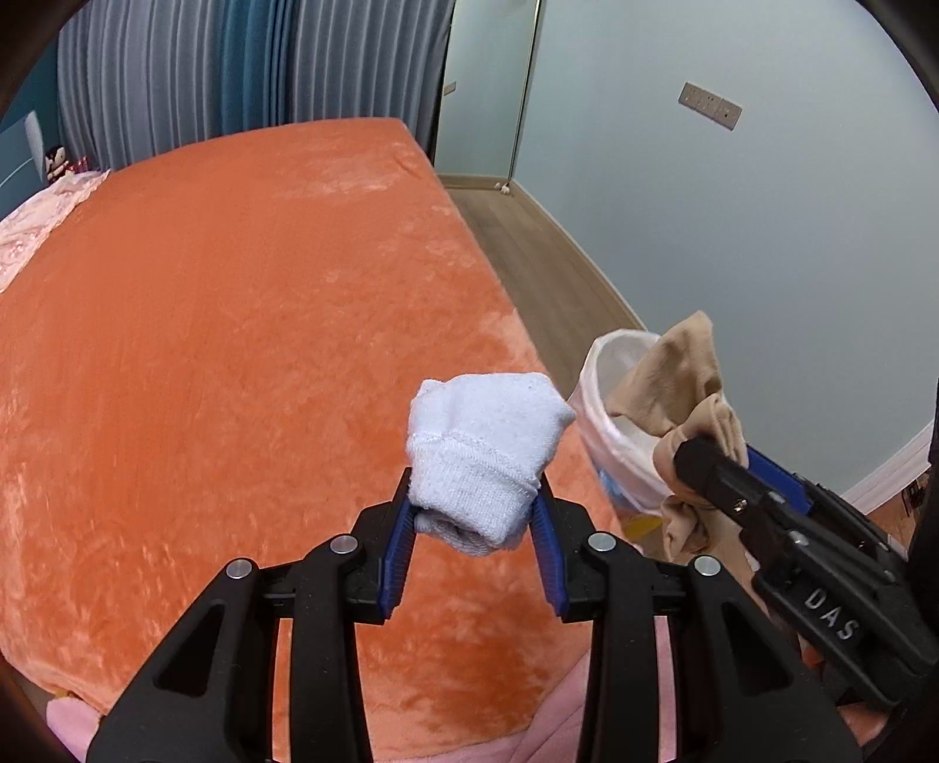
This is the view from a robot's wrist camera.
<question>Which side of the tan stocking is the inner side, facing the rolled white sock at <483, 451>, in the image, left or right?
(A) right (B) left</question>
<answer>B</answer>
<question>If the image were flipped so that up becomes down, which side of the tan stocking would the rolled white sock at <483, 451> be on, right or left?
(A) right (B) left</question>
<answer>B</answer>
